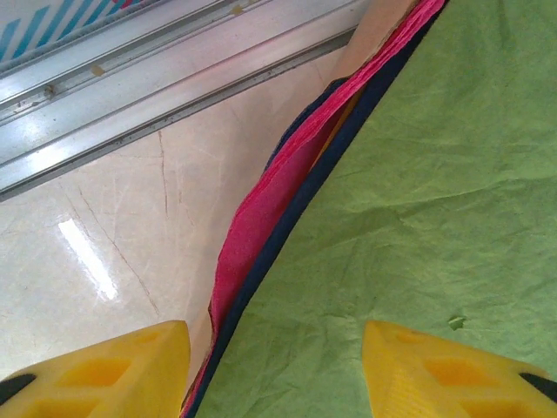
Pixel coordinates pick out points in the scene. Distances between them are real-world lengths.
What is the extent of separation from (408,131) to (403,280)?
6.4cm

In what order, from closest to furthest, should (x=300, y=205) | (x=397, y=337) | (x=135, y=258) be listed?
1. (x=397, y=337)
2. (x=300, y=205)
3. (x=135, y=258)

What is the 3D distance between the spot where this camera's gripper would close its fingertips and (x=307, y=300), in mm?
56

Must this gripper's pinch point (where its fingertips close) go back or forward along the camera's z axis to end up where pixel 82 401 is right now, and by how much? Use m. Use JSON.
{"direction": "back", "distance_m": 0.035}

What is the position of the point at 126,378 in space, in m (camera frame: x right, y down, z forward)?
(-0.027, 0.031, 0.063)

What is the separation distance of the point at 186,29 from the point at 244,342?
14.2 cm

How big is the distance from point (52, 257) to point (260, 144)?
9.9 centimetres

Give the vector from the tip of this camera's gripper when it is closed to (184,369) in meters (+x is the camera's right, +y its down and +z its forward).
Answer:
(-0.024, 0.007, -0.004)

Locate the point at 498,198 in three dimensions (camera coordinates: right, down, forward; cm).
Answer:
(9.9, -0.5, 15.0)

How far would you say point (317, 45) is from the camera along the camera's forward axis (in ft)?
0.496

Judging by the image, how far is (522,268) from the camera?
0.515 feet

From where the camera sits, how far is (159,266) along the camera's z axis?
149 mm

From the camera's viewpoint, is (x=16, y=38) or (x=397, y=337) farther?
(x=16, y=38)

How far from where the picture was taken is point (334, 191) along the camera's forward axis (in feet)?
0.445

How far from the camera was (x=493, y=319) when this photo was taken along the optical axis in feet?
0.519

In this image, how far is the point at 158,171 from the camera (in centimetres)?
13.9

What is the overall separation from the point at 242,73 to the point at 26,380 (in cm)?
13.0

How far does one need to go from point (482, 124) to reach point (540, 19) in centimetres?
4.2

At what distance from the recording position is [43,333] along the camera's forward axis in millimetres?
151

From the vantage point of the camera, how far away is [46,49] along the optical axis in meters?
0.156

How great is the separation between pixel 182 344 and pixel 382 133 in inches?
4.06

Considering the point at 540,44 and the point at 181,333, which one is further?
the point at 540,44

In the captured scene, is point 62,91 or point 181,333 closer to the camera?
point 181,333

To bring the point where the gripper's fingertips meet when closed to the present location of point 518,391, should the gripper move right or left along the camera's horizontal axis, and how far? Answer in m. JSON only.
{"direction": "right", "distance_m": 0.041}

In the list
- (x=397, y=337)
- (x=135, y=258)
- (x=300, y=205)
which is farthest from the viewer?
(x=135, y=258)

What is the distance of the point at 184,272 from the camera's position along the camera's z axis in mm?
151

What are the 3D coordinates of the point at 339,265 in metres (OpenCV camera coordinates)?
(0.028, 0.023, 0.145)
